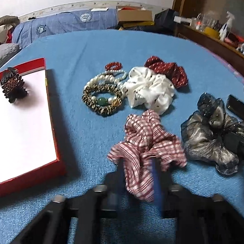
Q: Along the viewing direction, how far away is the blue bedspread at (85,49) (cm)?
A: From where the picture was taken, the blue bedspread at (85,49) is about 35.8 cm away.
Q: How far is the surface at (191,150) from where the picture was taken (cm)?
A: From where the picture was taken, the surface at (191,150) is about 13.1 cm away.
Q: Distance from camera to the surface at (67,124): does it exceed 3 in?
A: Yes
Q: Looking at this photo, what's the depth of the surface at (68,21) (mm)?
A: From the viewpoint of this photo, the surface at (68,21) is 1256 mm away.
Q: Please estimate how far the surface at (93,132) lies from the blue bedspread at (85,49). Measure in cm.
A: The surface at (93,132) and the blue bedspread at (85,49) sit about 30.5 cm from each other.
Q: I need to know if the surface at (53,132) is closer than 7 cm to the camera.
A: No
